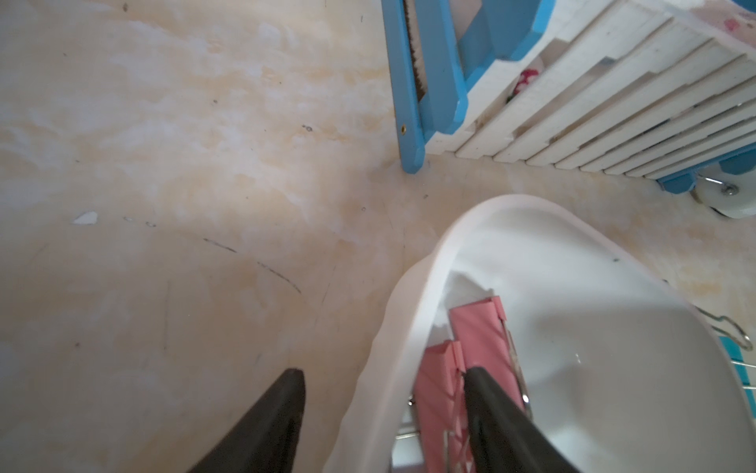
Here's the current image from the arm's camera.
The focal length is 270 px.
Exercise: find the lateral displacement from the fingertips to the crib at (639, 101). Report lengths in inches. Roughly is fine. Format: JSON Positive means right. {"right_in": 6}
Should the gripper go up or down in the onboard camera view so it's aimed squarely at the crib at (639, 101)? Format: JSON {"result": "up"}
